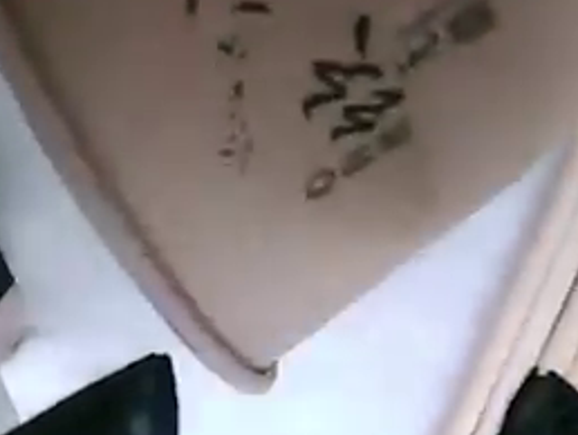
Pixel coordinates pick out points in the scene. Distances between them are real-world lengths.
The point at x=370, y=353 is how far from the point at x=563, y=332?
37 mm.
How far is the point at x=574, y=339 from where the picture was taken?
198 mm.
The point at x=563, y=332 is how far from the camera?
197 mm.
